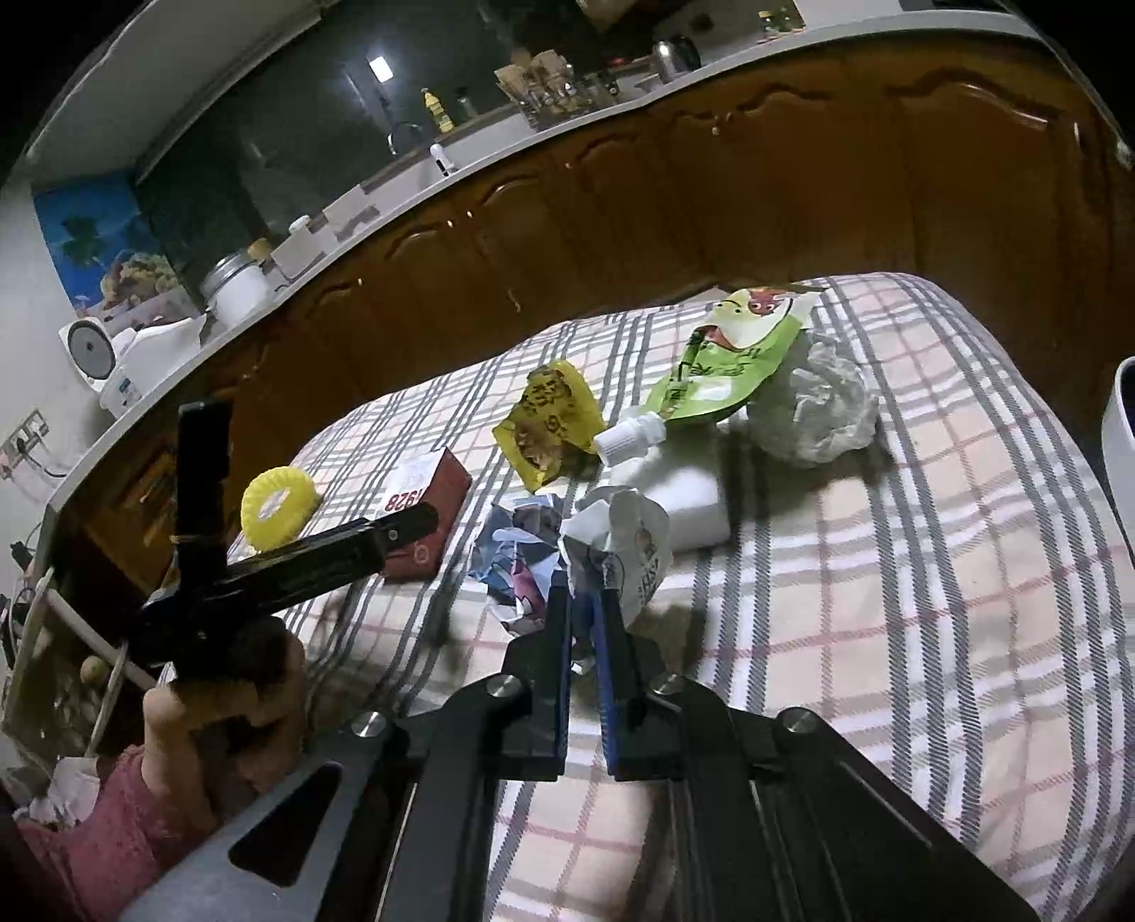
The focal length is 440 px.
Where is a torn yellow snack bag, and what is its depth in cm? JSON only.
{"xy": [550, 419], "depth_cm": 24.4}
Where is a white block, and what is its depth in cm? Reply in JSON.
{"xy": [682, 497], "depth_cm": 17.2}
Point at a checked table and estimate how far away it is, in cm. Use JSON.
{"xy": [923, 568], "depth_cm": 12.5}
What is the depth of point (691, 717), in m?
0.069
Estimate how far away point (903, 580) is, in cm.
12.6
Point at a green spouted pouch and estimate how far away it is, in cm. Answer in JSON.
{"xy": [731, 362], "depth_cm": 17.3}
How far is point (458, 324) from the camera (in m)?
1.343
